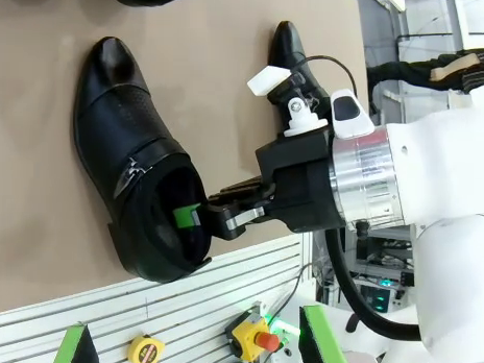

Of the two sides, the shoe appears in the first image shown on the left.
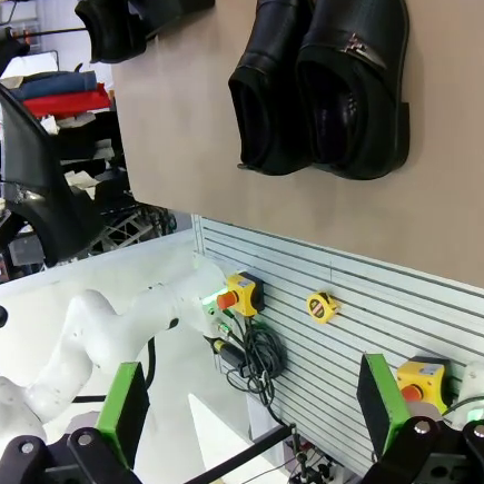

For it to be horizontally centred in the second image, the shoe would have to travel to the left.
